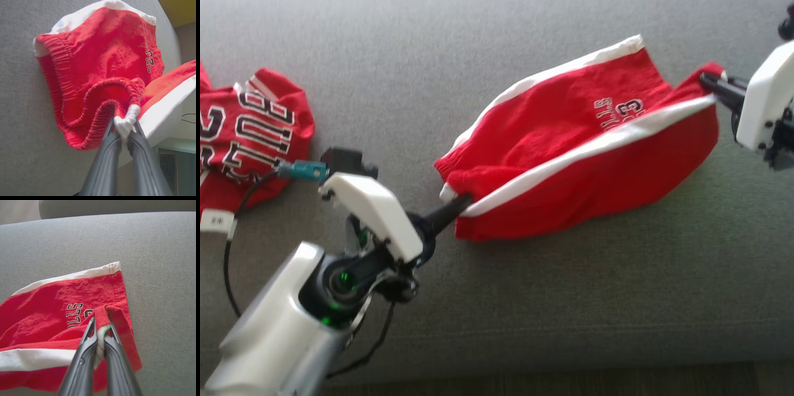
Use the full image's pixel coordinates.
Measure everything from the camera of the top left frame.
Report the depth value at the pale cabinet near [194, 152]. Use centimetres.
About 73.2 cm
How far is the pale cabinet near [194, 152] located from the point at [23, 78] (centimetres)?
About 95.9 cm
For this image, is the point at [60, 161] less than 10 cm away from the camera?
No
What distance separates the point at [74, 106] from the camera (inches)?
About 5.6 in
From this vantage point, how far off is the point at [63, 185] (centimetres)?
About 17.2 cm
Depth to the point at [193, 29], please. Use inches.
About 25.9 in
